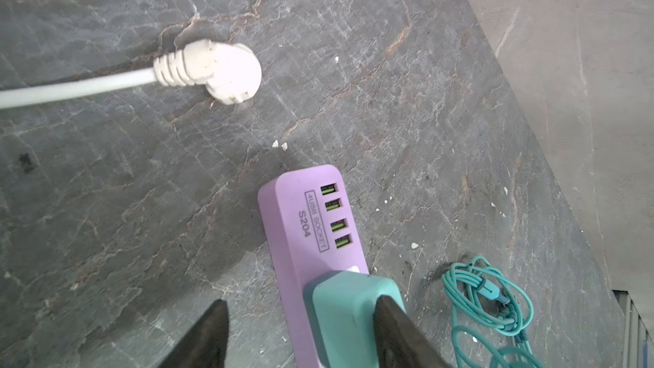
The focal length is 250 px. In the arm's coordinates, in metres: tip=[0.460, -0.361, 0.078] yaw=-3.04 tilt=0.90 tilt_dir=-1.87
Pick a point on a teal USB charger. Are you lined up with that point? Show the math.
Teal USB charger: at (342, 297)
Going straight down, the gripper lands at: (253, 299)
Error right in the image ≈ 0.022 m
Error up in the image ≈ 0.005 m
Image right, in the arm's axes = (cos(yaw), sin(yaw)) = (cos(-3.04), sin(-3.04)) = (-0.995, -0.101)
Image up, in the arm's axes = (-sin(yaw), cos(yaw)) = (0.101, -0.995)
Move = error right · image right + error up · image up = 0.022 · (-0.995, -0.101) + 0.005 · (0.101, -0.995) = (-0.021, -0.007) m
Goal = tip + move = (0.460, -0.361) + (-0.021, -0.007) = (0.439, -0.368) m
Distance to move = √((-0.021)² + (-0.007)²) = 0.022 m
Lined up (within 0.02 m)? 0.022 ≥ 0.02, so no
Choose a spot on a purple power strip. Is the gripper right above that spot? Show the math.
Purple power strip: at (293, 200)
Going straight down, the gripper lands at: (253, 299)
Error right in the image ≈ 0.012 m
Error up in the image ≈ 0.051 m
Image right, in the arm's axes = (cos(yaw), sin(yaw)) = (cos(-3.04), sin(-3.04)) = (-0.995, -0.101)
Image up, in the arm's axes = (-sin(yaw), cos(yaw)) = (0.101, -0.995)
Move = error right · image right + error up · image up = 0.012 · (-0.995, -0.101) + 0.051 · (0.101, -0.995) = (-0.007, -0.052) m
Goal = tip + move = (0.460, -0.361) + (-0.007, -0.052) = (0.453, -0.413) m
Distance to move = √((-0.007)² + (-0.052)²) = 0.052 m
Lined up (within 0.02 m)? 0.052 ≥ 0.02, so no
